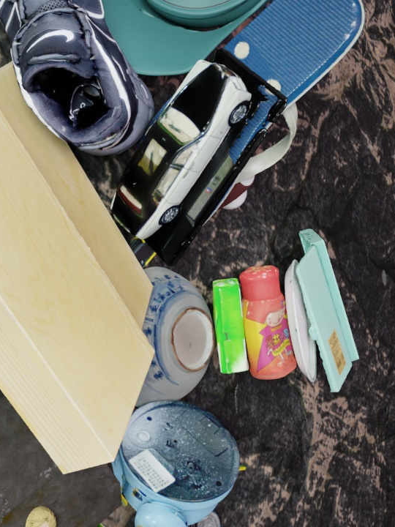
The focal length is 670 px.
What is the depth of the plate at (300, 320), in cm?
86.0
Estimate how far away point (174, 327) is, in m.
0.667
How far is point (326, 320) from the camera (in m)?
0.867
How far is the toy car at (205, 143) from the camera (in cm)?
60.3
